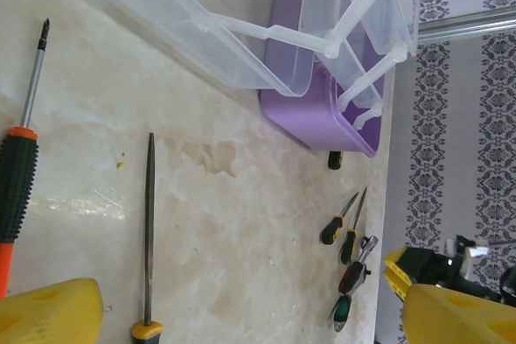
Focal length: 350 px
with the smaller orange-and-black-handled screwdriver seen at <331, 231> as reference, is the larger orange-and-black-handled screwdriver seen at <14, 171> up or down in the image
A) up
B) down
A
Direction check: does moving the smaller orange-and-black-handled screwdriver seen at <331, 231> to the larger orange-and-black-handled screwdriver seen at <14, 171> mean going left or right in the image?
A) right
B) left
B
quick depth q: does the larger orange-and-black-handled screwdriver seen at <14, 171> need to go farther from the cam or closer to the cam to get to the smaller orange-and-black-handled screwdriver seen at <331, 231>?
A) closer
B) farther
B
